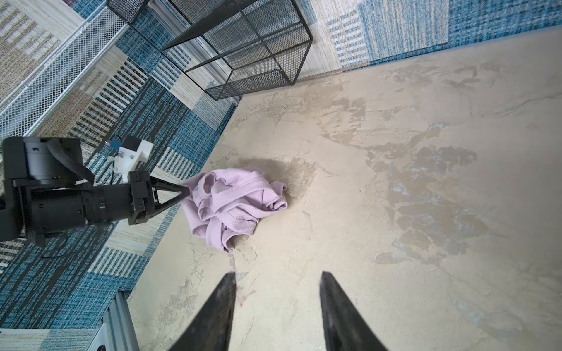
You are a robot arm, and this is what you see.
**Question:** In the real world, how wide is the cloth? Tell me briefly.
**Answer:** Side to side, the width of the cloth is about 14.7 cm.

**Question:** Quick one: depth of the cloth? Tell me briefly.
**Answer:** The estimated depth of the cloth from the camera is 36.6 cm.

